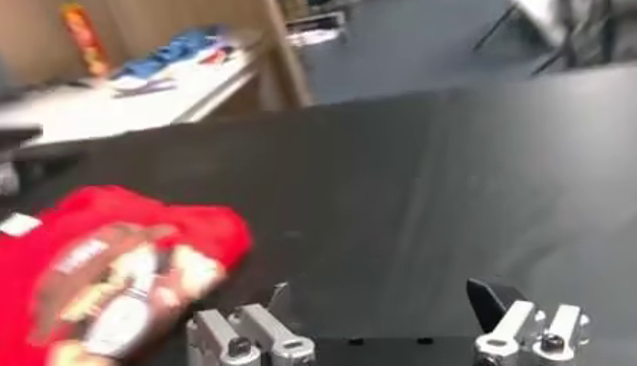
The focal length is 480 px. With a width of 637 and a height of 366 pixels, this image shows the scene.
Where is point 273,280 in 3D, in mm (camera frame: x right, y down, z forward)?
(-37, 80, 398)

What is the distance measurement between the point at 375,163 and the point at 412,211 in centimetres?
11.6

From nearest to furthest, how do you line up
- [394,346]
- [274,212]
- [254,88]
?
[394,346] → [274,212] → [254,88]

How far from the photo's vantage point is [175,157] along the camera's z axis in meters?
0.69

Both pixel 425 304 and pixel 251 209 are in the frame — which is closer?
pixel 425 304

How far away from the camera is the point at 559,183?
0.44 meters

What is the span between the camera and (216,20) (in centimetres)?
156.5

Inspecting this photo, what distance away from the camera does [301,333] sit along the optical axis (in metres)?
0.34

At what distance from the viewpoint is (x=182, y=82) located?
1.13 m

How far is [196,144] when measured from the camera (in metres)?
0.71

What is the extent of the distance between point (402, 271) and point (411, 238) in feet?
0.14

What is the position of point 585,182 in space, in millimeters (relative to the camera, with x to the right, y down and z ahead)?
(255, -1, 432)

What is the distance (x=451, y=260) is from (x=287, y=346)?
24.9cm

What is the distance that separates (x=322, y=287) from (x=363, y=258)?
1.78 inches

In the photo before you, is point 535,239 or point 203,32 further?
point 203,32

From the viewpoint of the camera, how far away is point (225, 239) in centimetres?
39.3

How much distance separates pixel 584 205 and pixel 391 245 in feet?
0.58

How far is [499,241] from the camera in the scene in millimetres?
384

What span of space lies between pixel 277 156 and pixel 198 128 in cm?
21.5

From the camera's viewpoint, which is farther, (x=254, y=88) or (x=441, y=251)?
(x=254, y=88)

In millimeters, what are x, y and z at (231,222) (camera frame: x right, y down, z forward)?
(-73, 33, 409)

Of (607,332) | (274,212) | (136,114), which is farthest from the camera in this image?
(136,114)

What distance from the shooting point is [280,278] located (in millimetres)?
398
